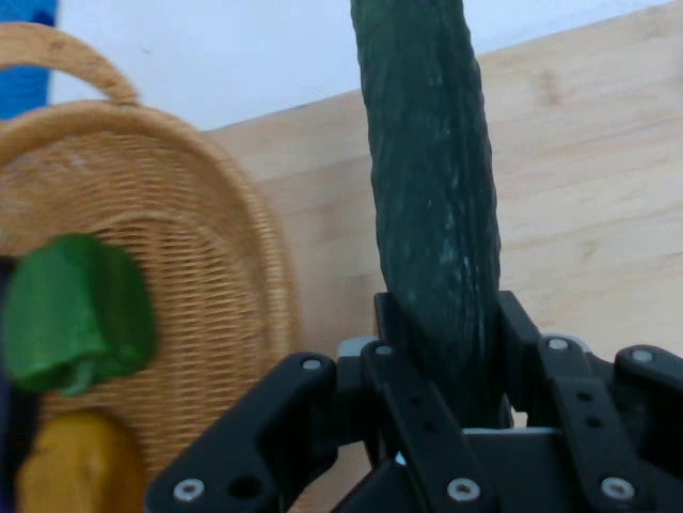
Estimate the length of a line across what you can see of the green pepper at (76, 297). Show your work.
Actual span ≈ 8.5 cm
Edge pixels: (73, 234), (82, 391)
Span in pixels = sqrt((82 - 73)^2 + (391 - 234)^2) = 157 px
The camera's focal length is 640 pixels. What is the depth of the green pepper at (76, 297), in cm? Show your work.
Distance from the camera = focal length * actual span / span in pixels = 640 * 8.5 / 157 = 34.6 cm
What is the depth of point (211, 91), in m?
0.434
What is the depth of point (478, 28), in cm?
39.6
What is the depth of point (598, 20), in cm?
37.6
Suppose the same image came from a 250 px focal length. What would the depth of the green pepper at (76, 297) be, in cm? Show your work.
Distance from the camera = focal length * actual span / span in pixels = 250 * 8.5 / 157 = 13.5 cm
